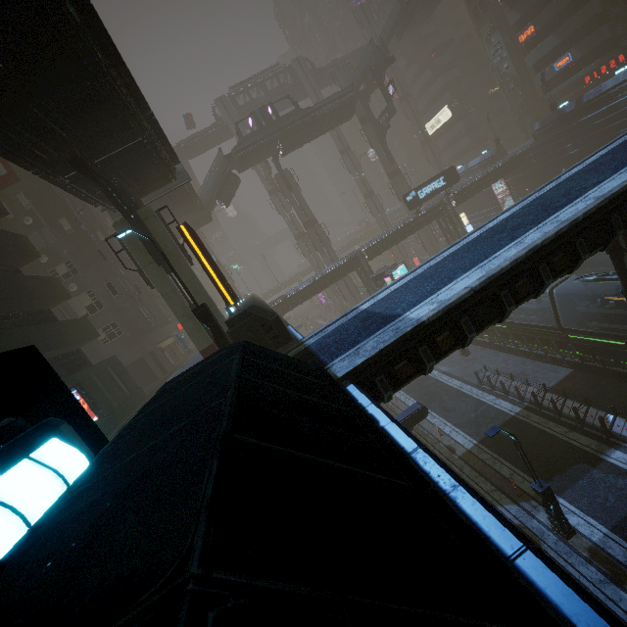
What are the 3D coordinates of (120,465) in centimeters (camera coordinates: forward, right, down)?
(170, -105, 83)

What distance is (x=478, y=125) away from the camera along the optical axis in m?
62.2

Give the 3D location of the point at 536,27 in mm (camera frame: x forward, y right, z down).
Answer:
(41188, 29282, -37519)

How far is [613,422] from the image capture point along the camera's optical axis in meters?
14.8

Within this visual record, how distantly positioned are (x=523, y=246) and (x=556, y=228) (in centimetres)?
74

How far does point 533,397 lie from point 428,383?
943 centimetres

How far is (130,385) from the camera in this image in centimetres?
2039

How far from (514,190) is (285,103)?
4304cm

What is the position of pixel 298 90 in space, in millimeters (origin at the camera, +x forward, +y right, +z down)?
(57562, -2788, -40923)

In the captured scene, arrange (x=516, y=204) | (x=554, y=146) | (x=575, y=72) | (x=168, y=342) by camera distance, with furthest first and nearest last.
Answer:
(x=575, y=72)
(x=554, y=146)
(x=168, y=342)
(x=516, y=204)

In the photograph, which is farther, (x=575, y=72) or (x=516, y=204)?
(x=575, y=72)

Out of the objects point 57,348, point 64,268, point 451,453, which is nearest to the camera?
point 57,348

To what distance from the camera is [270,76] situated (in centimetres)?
5600

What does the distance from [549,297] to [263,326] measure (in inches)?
766

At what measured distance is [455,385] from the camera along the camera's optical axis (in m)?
24.9

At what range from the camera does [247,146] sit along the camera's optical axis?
3884 cm

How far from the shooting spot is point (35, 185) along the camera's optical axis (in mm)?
24828

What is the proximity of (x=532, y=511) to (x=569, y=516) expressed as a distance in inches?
52.2

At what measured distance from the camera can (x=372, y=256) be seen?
3878 cm

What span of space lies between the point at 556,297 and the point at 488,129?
58093 mm

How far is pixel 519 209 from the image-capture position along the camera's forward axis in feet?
36.9

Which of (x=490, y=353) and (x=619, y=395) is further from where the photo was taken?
(x=490, y=353)

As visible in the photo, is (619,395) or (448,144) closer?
(619,395)
